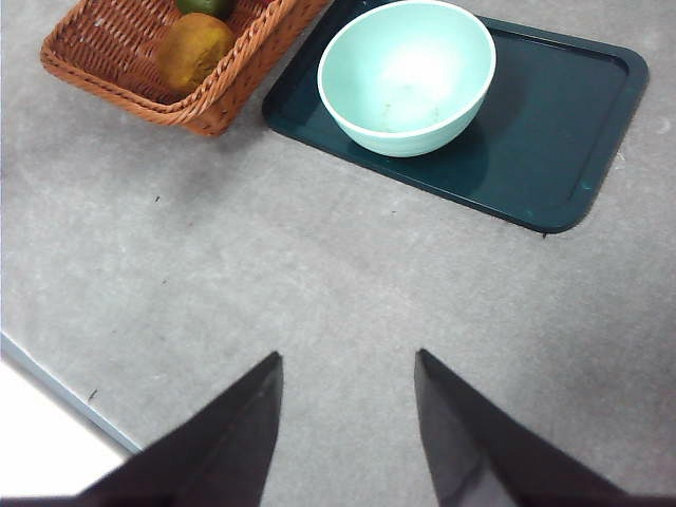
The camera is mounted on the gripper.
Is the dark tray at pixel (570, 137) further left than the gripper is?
Nope.
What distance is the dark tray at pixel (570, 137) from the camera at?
Maybe 340 mm.
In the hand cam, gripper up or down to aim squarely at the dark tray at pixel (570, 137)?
Needs to go up.
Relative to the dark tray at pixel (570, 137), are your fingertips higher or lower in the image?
In the image, the fingertips appear lower than the dark tray at pixel (570, 137).
